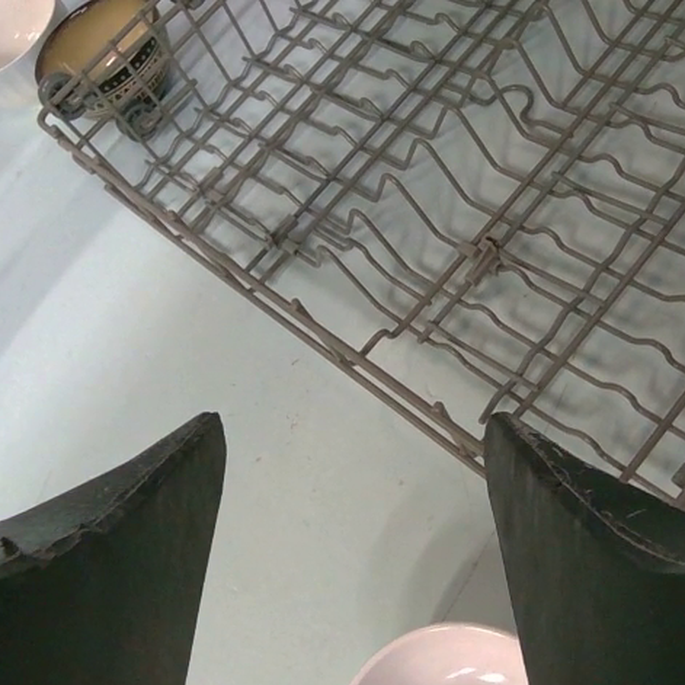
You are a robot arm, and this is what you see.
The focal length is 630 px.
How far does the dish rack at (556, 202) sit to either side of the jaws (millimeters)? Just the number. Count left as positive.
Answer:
-120
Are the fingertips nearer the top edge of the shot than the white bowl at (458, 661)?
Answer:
yes
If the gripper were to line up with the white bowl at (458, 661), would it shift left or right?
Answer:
right
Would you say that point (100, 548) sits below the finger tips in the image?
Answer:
yes
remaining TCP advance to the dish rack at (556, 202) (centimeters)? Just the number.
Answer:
21.9
